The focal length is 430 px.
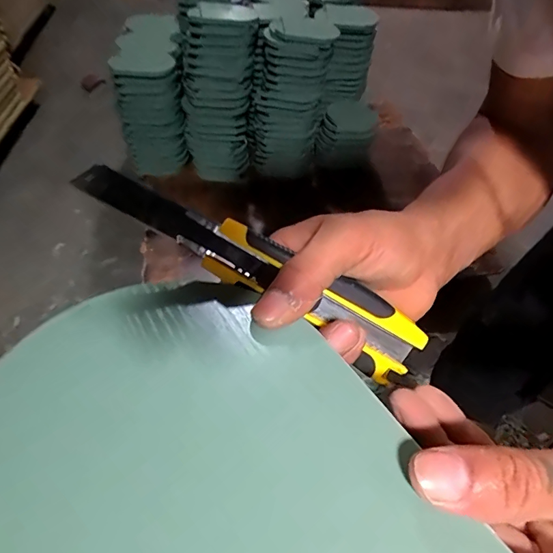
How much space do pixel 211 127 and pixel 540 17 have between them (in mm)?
1374

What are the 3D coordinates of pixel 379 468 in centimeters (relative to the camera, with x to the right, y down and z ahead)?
(4.6, 8.4, 18.8)

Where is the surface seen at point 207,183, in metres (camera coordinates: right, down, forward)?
(-0.269, -0.365, 1.679)

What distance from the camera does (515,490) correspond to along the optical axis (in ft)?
0.429

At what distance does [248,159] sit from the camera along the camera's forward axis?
5.775ft

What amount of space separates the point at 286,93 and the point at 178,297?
4.673 feet

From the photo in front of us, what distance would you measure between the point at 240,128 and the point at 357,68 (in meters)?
0.535

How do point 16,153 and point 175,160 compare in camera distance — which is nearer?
point 175,160

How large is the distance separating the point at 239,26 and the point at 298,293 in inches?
62.20

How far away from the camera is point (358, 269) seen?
210 mm

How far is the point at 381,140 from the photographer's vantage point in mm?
1845

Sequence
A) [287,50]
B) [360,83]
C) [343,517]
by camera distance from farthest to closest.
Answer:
1. [360,83]
2. [287,50]
3. [343,517]

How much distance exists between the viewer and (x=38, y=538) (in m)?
0.154

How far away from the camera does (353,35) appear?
1391mm

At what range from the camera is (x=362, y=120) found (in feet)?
6.062

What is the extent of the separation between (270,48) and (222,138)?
36.3 centimetres

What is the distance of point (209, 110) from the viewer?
152.4 cm

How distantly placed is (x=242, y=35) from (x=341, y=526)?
163.0 centimetres

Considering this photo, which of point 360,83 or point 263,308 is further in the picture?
point 360,83

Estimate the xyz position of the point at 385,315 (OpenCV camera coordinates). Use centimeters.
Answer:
(5.7, 2.0, 22.4)

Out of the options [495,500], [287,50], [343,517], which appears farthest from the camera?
[287,50]

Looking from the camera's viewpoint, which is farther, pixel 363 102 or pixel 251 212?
pixel 363 102

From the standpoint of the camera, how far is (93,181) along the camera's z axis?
19.8 cm
